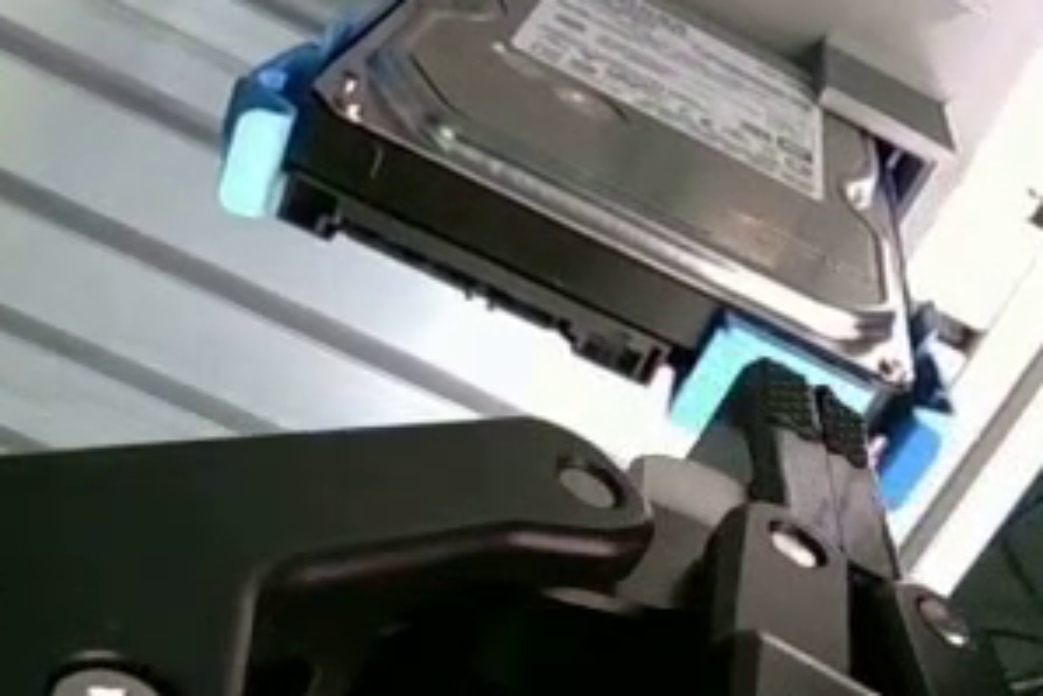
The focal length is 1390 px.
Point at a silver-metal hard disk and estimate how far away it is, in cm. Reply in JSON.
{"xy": [533, 131], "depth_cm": 21.4}
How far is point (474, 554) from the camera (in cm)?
10.2
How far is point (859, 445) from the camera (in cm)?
15.9
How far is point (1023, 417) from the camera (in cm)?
38.6
